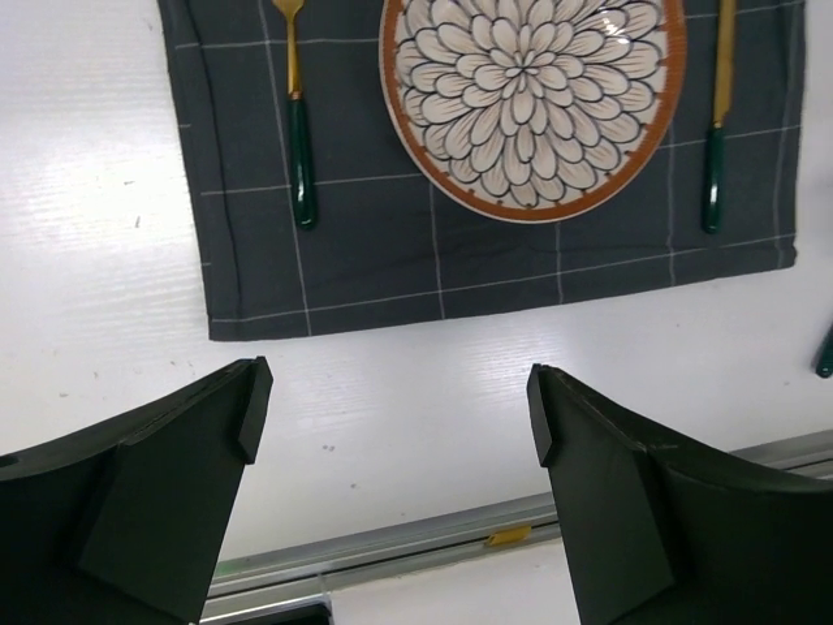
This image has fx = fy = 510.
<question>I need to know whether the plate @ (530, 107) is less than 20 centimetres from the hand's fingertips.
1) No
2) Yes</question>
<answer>1</answer>
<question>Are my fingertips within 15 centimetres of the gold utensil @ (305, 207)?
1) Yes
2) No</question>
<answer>2</answer>
